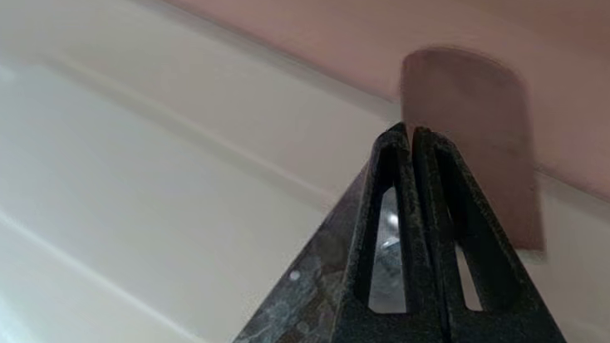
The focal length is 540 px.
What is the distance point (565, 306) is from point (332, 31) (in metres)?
0.188

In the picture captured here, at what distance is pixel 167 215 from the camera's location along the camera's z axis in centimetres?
32.9

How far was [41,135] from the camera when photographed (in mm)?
371

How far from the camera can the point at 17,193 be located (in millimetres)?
340

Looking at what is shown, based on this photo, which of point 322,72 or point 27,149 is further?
point 27,149

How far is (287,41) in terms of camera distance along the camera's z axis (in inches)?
11.00

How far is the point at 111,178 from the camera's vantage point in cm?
34.8

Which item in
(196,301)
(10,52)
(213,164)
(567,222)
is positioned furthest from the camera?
(10,52)

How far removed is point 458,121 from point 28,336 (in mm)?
329

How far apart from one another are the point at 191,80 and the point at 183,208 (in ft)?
0.250

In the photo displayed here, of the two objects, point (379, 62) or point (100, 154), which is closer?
point (379, 62)

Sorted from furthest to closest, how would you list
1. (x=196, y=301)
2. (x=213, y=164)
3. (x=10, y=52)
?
(x=10, y=52) → (x=213, y=164) → (x=196, y=301)

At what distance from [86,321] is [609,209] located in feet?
0.937

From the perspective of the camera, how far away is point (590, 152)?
0.708 feet

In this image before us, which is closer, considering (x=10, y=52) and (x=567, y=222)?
(x=567, y=222)

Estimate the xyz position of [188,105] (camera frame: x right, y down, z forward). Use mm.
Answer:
(-72, -42, 348)

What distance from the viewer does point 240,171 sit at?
0.344m

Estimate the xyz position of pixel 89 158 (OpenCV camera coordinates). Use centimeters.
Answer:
(-13.4, -0.8, 35.8)

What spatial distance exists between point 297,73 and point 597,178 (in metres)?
0.151

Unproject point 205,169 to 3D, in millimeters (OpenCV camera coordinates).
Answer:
(-61, -1, 348)

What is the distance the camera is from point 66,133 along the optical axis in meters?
0.372

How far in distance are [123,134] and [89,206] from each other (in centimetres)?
6.0

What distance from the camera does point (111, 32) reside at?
34.3 cm
